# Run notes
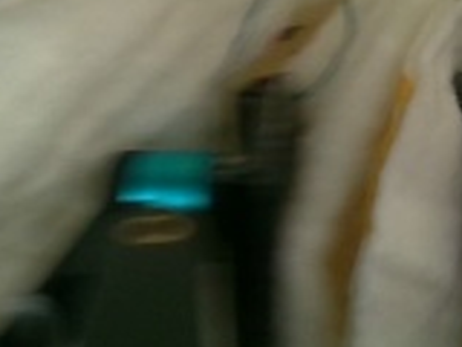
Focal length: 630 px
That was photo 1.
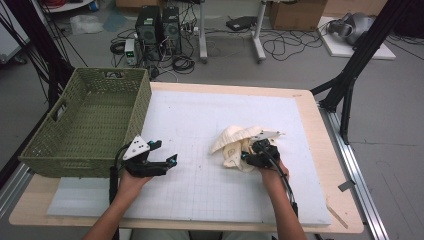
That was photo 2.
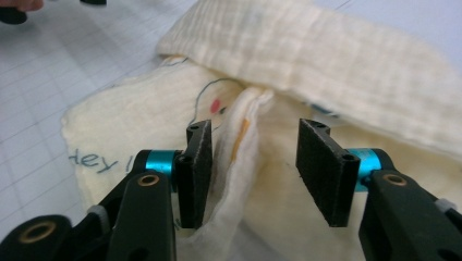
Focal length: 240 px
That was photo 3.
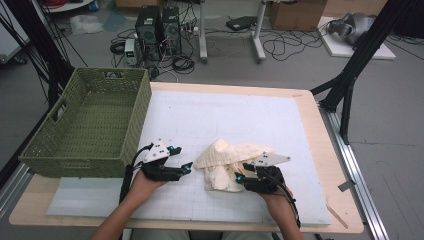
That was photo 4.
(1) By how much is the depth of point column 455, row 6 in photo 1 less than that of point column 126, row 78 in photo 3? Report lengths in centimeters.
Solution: 8.4 centimetres
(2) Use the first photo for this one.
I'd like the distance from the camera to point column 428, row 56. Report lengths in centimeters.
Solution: 9.1 centimetres
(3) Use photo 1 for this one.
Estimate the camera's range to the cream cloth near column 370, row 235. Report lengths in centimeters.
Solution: 8.6 centimetres
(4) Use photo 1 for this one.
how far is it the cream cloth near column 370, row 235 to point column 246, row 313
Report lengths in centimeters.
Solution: 1.9 centimetres
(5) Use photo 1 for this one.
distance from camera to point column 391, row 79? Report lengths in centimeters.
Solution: 9.3 centimetres
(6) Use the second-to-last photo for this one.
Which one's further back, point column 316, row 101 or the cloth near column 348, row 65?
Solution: the cloth near column 348, row 65
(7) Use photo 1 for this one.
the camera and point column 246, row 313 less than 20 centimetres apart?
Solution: yes
